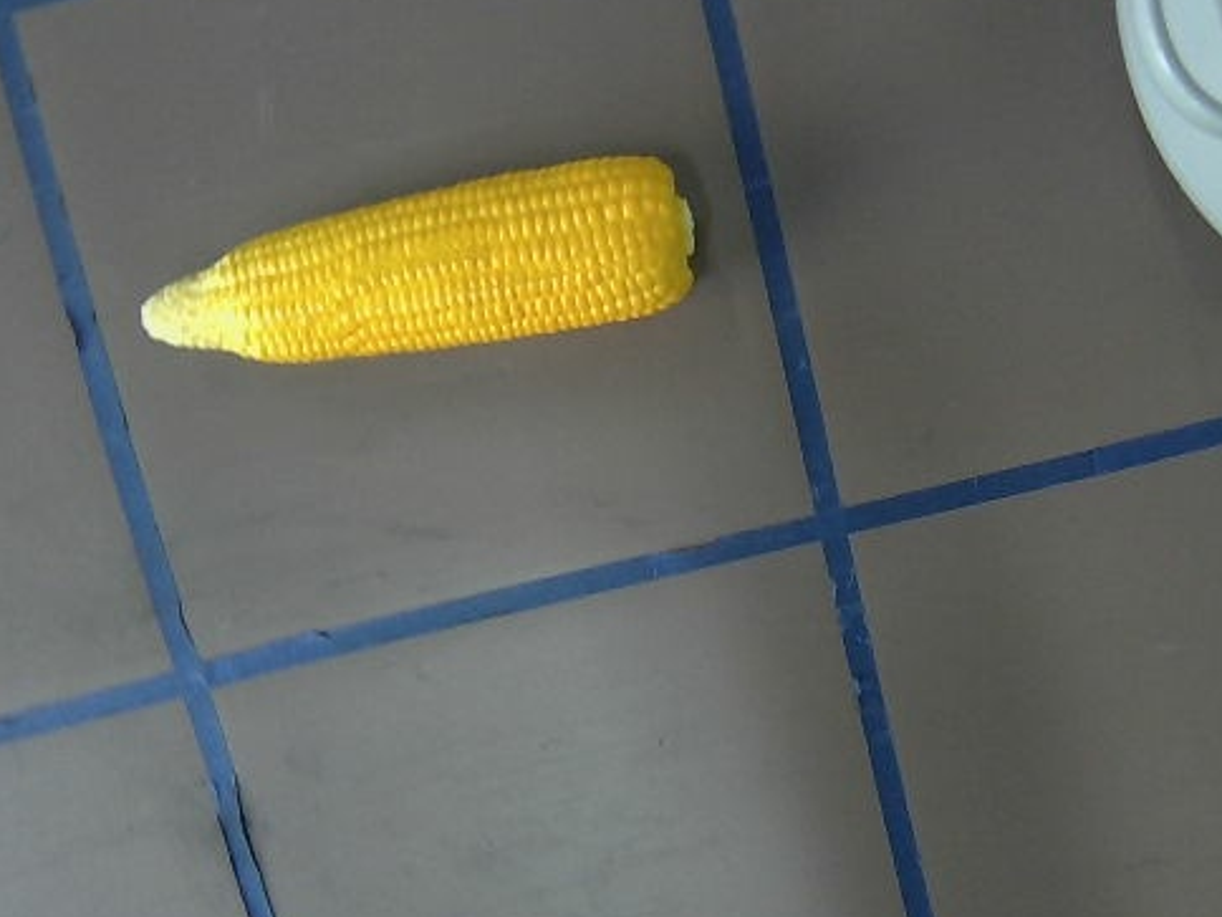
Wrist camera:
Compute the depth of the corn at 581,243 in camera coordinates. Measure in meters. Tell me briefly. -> The depth of the corn at 581,243 is 0.363 meters.
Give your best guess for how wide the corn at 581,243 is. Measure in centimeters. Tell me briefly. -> In reality, the corn at 581,243 is 4.7 centimeters wide.
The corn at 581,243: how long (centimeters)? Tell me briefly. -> Taking its longest dimension, the corn at 581,243 measures about 18.3 centimeters.
